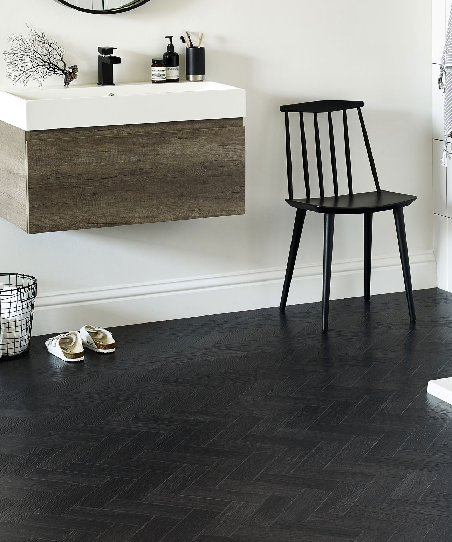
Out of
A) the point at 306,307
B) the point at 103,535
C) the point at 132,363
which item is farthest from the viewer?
the point at 306,307

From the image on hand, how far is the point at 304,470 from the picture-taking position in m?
3.00

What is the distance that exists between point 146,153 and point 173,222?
2.12ft

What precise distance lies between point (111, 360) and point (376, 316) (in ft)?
4.19

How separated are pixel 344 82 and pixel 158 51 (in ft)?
3.06

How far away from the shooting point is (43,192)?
3863 mm

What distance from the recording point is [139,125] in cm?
396

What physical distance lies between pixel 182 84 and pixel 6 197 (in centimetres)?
91

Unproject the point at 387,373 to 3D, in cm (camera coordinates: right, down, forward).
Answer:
(62, 40, 380)

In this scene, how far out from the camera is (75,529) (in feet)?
8.83

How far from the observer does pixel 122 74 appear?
436cm

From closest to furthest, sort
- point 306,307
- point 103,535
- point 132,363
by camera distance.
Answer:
1. point 103,535
2. point 132,363
3. point 306,307

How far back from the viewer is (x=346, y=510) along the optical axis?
2.75 meters

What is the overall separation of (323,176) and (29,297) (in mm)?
1550

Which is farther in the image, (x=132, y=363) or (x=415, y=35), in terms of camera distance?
(x=415, y=35)

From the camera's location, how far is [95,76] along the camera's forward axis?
431 centimetres

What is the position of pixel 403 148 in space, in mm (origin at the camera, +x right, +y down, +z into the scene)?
(892, -616, 4904)

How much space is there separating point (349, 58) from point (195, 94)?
104cm

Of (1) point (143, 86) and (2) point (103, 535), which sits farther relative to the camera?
(1) point (143, 86)

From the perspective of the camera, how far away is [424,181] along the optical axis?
4.99 m

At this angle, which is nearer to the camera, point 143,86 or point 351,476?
point 351,476

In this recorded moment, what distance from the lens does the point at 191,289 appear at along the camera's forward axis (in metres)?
4.63

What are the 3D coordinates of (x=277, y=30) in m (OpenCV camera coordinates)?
(0.24, -1.12, 4.56)
